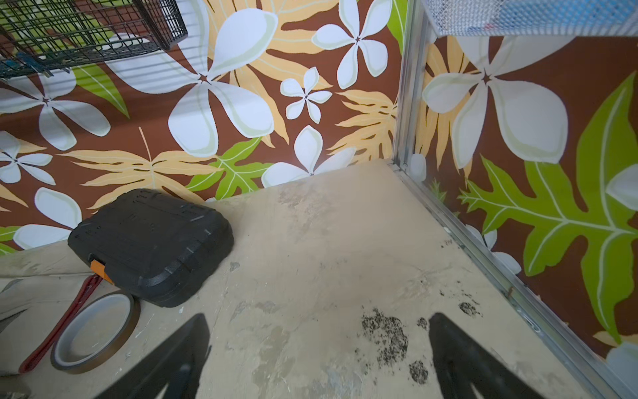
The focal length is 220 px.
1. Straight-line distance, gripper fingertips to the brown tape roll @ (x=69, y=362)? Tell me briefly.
38.1cm from the fingertips.
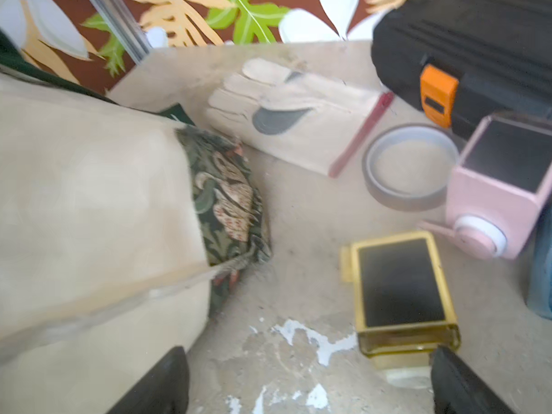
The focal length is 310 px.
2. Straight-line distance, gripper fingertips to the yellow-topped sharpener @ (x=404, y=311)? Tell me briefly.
7.4cm from the fingertips.
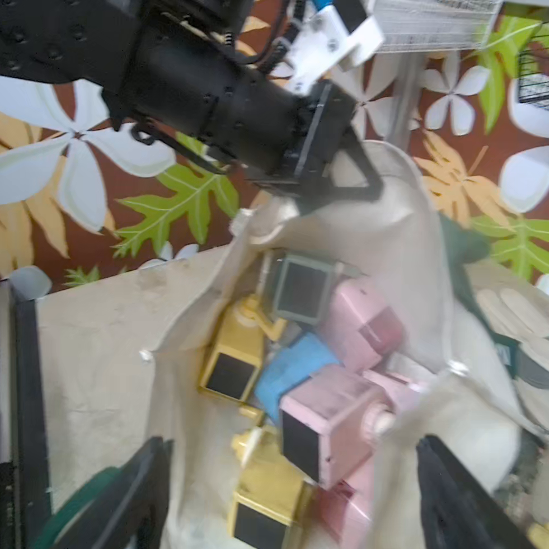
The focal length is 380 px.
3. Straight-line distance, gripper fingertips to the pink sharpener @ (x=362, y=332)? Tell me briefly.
28.1cm from the fingertips.
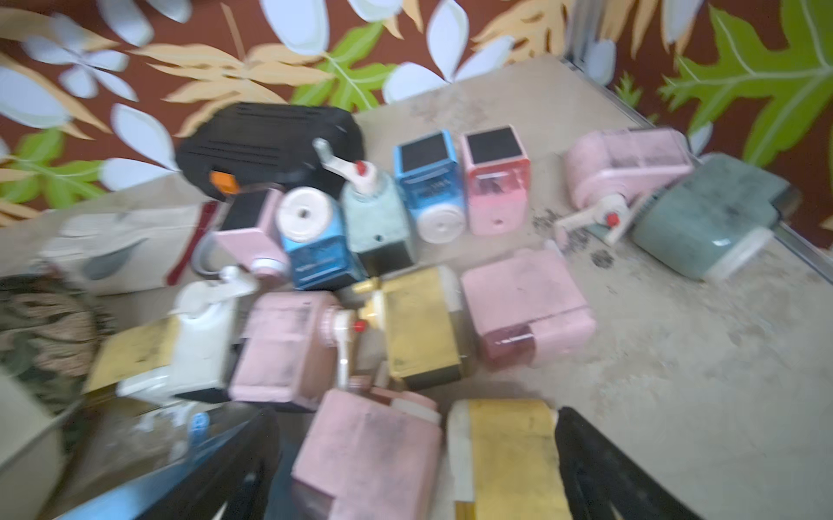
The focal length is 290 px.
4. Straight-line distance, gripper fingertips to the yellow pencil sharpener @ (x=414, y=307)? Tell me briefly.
12.8cm from the fingertips.
